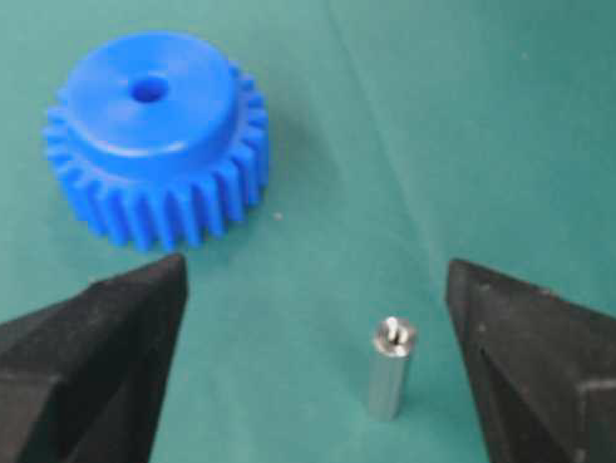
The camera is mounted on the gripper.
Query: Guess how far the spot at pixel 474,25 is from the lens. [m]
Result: 0.364 m.
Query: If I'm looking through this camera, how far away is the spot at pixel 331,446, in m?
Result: 0.251 m.
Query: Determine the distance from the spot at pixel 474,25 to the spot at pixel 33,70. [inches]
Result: 7.6 in.
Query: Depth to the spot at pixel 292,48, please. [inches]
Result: 14.1 in.
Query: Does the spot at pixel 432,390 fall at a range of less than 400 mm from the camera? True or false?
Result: True.
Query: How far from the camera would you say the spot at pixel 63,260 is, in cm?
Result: 29.4 cm.
